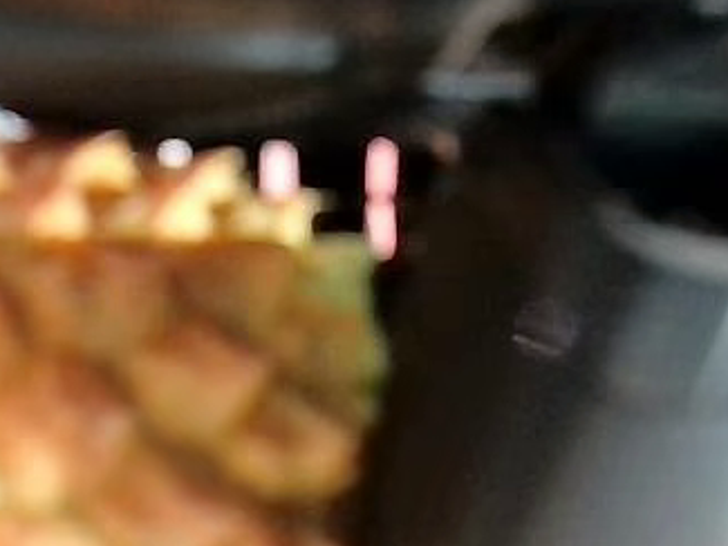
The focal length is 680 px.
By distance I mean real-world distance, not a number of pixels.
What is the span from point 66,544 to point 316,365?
3.5 cm

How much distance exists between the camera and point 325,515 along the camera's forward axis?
71mm

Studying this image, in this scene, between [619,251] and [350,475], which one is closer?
[619,251]

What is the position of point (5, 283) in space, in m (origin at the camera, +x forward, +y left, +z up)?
(0.072, 0.040, -0.001)

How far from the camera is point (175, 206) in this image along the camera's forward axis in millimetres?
77

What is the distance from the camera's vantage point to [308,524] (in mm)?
71

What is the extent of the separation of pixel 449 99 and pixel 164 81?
0.03 m

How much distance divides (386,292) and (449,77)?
0.90 inches

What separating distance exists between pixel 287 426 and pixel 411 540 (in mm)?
17

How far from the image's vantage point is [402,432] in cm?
6.8

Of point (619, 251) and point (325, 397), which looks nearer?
point (619, 251)

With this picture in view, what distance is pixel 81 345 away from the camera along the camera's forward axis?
0.07 metres

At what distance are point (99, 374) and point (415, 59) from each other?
0.148 feet

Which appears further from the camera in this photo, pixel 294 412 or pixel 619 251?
pixel 294 412

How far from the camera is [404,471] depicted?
6.7cm

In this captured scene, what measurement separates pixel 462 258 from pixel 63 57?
4.2 cm

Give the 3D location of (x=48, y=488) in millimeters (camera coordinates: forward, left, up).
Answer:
(69, 35, -24)

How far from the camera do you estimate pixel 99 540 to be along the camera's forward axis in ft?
0.23

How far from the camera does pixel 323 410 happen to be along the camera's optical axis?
72 millimetres

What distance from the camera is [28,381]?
0.07 metres

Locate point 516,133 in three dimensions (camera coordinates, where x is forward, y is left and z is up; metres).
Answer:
(0.059, -0.012, 0.011)
